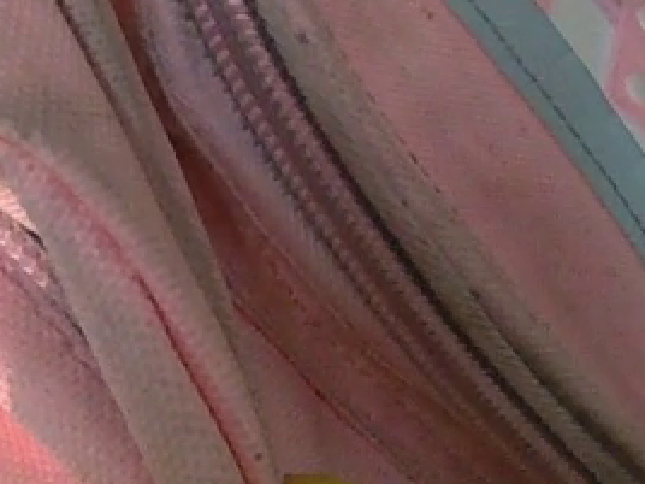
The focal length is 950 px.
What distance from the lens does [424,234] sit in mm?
97

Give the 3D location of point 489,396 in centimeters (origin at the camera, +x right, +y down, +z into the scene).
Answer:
(1.7, 1.6, 10.4)

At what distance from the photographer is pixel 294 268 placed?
0.318 ft

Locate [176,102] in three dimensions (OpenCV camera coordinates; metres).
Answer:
(-0.014, -0.013, 0.089)

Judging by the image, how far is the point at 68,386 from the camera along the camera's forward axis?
7.3 centimetres

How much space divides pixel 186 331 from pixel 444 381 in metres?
0.041

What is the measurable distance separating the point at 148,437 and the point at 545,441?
2.10 inches

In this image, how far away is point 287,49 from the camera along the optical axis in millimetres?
91

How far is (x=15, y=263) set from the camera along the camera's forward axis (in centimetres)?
7.3

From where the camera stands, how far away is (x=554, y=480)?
0.357 ft

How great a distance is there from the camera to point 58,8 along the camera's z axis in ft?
0.246

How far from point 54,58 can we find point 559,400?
0.214 ft

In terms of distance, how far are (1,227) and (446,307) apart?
4.7cm

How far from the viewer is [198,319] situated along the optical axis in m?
0.070

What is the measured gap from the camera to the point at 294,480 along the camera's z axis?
8.9 centimetres

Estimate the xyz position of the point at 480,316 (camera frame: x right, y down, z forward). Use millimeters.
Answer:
(16, 8, 101)
